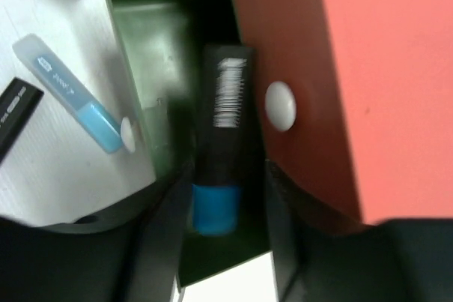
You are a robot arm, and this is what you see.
the pale blue pen at <32, 52> lateral position vs fingertips - 6.6 in to the left
remaining stroke from the jaw tips to the pale blue pen at <32, 52> - 4.8 in
lateral gap from the jaws to the blue cap at <215, 202> - 0.2 in to the left
